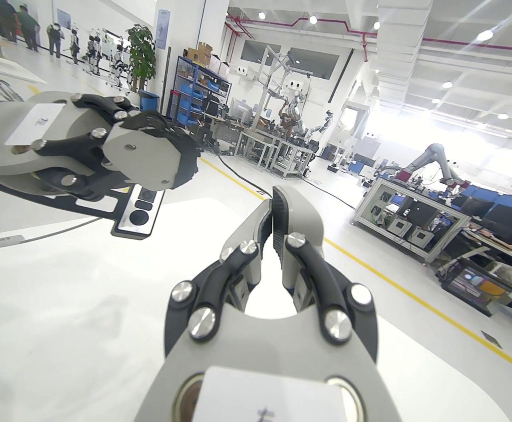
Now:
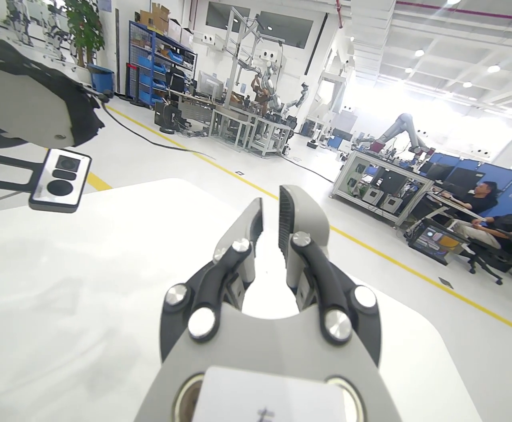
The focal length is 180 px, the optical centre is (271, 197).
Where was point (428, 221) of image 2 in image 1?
[465, 261]
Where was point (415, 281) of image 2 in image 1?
[451, 331]
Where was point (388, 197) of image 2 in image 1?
[417, 230]
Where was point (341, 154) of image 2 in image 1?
[363, 180]
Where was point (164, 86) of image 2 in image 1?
[200, 109]
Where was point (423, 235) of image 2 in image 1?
[459, 277]
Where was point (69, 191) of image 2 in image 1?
[145, 220]
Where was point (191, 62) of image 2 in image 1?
[225, 90]
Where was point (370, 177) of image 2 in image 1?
[396, 206]
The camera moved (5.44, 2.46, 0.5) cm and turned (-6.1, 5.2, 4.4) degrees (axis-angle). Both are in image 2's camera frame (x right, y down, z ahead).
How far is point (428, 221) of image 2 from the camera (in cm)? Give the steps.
Match in image 1: (465, 261)
Lens distortion: small
Without the rotation = (465, 261) rotated by (6.1, -5.2, -4.4) degrees = (432, 223)
Disparity in x = 432 - 428 = 4 px, too small to triangulate
Estimated depth ~ 248.6 cm
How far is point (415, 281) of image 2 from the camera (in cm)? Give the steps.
Match in image 1: (451, 331)
Lens distortion: small
Without the rotation = (451, 331) rotated by (6.1, -5.2, -4.4) degrees = (419, 283)
Disparity in x = 419 - 415 = 4 px, too small to triangulate
Estimated depth ~ 189.5 cm
